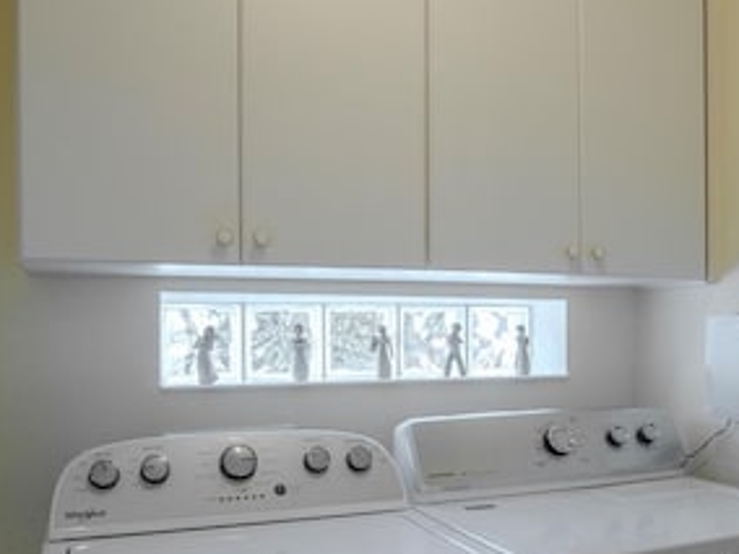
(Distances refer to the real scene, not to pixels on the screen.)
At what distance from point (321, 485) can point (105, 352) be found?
601 millimetres

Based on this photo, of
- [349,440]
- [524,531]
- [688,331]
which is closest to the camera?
[524,531]

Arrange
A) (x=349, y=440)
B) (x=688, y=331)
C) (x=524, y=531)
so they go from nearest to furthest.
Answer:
(x=524, y=531) < (x=349, y=440) < (x=688, y=331)

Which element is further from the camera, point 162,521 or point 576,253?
point 576,253

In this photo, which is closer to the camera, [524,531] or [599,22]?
[524,531]

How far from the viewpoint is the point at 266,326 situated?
2.13 m

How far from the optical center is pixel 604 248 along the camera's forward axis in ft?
6.49

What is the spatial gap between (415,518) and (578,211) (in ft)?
2.76

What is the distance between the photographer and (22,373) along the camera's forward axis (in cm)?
192

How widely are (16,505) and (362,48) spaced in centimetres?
126

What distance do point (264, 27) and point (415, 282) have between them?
734 mm

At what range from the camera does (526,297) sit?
2343 millimetres

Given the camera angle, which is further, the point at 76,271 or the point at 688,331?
the point at 688,331

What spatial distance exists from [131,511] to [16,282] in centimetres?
61

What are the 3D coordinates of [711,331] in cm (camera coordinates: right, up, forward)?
(90, -14, 203)

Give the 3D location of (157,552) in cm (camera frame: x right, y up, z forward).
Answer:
(-37, -50, 148)

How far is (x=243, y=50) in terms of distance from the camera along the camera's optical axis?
1.75 meters

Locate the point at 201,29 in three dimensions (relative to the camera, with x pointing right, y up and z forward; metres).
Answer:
(-0.31, 0.47, 1.73)

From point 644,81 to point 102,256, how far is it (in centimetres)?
135

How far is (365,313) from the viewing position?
2202 millimetres

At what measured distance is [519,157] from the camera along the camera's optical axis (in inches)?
75.8

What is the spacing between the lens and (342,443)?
5.87 feet

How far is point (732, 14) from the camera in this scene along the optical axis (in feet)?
6.84
